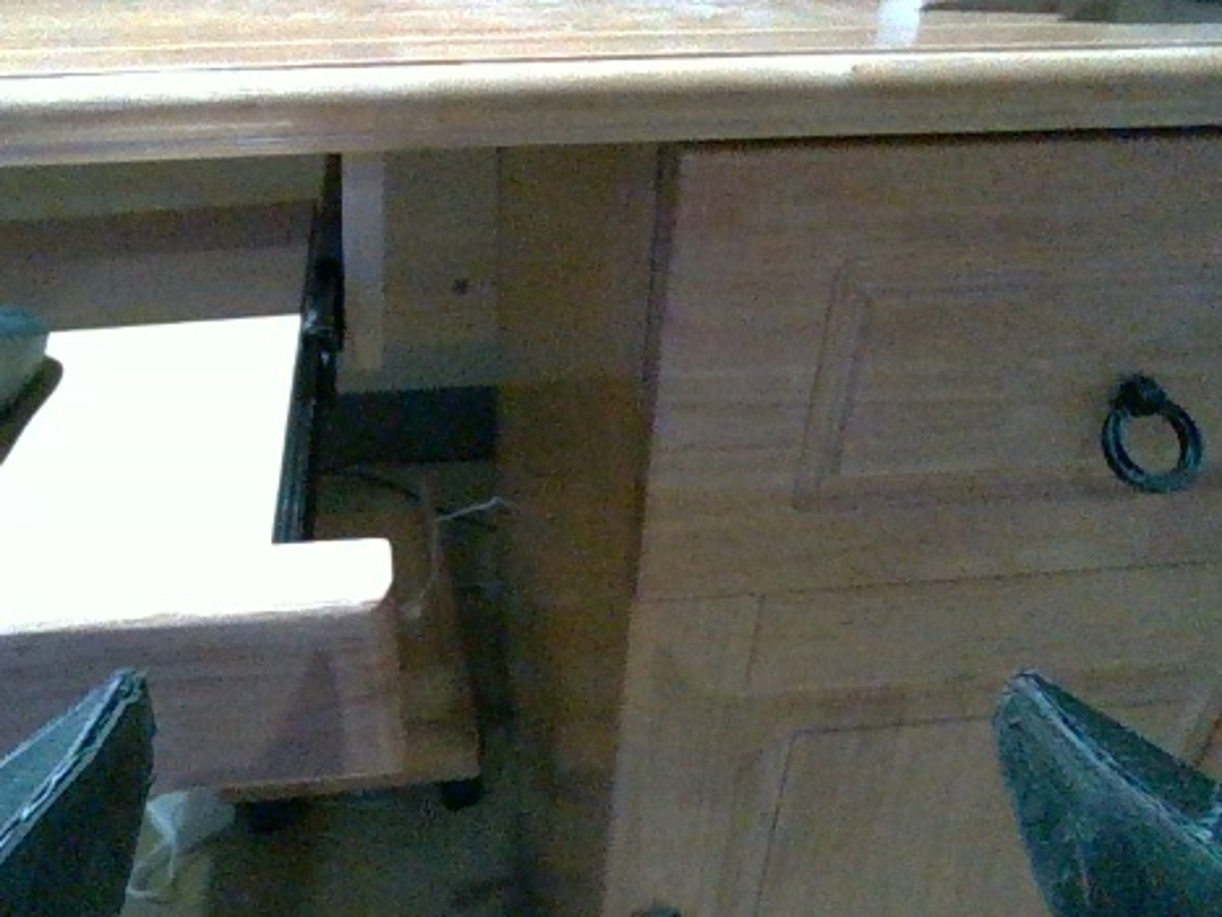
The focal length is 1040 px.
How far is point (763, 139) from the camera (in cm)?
34.5
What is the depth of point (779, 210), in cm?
35.7
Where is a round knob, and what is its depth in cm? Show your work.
Position in the image: (1139, 401)
Opposite edges: (1111, 405), (1191, 480)
Size in pixels = √((1191 − 1111)² + (480 − 405)²) = 110 px
Physical size ≈ 4.0 cm
Distance = focal length × physical size / size in pixels = 1040 × 4.0 / 110 = 37.8 cm
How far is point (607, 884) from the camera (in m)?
0.566
